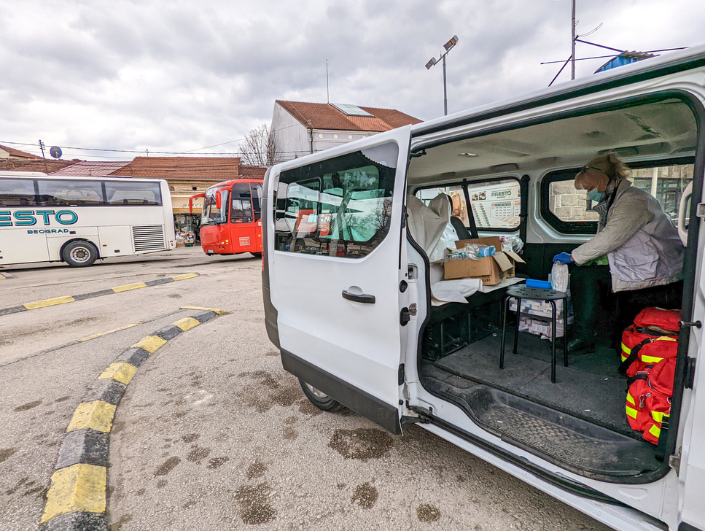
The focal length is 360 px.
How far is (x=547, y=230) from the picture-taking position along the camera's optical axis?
4.01m

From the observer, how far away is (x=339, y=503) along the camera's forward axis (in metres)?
2.03

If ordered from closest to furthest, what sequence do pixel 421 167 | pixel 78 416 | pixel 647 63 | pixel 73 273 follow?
pixel 647 63 → pixel 78 416 → pixel 421 167 → pixel 73 273

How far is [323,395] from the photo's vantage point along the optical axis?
290 cm

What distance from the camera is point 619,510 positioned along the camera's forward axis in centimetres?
144

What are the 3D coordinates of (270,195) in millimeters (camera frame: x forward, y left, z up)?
(3032, 692, 593)

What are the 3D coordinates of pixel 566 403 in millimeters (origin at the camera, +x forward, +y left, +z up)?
(2263, -1339, -865)

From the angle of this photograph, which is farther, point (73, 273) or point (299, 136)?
point (299, 136)

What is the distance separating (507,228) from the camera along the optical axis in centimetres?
439

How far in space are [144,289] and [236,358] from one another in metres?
5.09

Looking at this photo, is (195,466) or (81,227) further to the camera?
(81,227)

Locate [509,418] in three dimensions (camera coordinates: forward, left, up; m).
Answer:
(2.12, -0.92, -0.90)

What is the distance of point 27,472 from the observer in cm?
229

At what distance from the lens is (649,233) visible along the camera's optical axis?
242cm

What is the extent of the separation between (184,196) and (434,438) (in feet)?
80.1

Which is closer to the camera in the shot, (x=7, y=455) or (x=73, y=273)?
(x=7, y=455)

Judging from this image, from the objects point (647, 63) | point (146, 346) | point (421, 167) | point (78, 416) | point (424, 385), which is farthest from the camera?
point (146, 346)

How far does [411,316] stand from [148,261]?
14.7 metres

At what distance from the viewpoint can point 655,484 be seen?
1.38 m

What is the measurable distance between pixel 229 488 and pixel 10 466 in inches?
58.7

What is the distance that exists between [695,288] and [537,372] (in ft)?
5.61

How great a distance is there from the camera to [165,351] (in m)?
4.46

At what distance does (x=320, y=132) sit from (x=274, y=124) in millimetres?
7606
